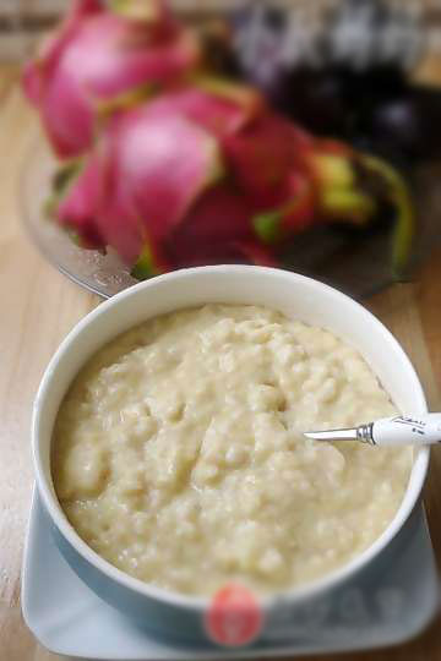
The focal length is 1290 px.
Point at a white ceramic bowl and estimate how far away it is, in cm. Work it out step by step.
Location: (186, 295)
Edge pixels: (72, 567), (337, 291)
Size in the image = √((337 - 72)² + (567 - 291)²) = 383 px
True size ≈ 12.9 cm
Distance from the camera = focal length · true size / size in the image = 1290 · 12.9 / 383 = 43.4 cm
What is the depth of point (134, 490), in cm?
40.3
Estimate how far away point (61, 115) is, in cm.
57.3
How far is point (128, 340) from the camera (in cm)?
45.0
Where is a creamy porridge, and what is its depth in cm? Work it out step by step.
Location: (224, 452)
Edge pixels: (55, 442), (410, 462)
Size in the image = √((410 - 55)² + (462 - 442)²) = 356 px
True size ≈ 11.3 cm
Distance from the camera = focal length · true size / size in the image = 1290 · 11.3 / 356 = 40.9 cm
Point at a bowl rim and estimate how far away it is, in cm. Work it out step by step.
Location: (189, 599)
Edge pixels: (34, 422), (420, 489)
Size in the image = √((420 - 34)² + (489 - 422)²) = 392 px
True size ≈ 11.6 cm
Distance from the camera = focal length · true size / size in the image = 1290 · 11.6 / 392 = 38.2 cm
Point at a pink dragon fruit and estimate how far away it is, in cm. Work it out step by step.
Location: (213, 182)
Edge pixels: (59, 192), (392, 178)
Size in the image = √((392 - 59)² + (192 - 178)²) = 333 px
True size ≈ 14.2 cm
Distance from the camera = focal length · true size / size in the image = 1290 · 14.2 / 333 = 55.0 cm
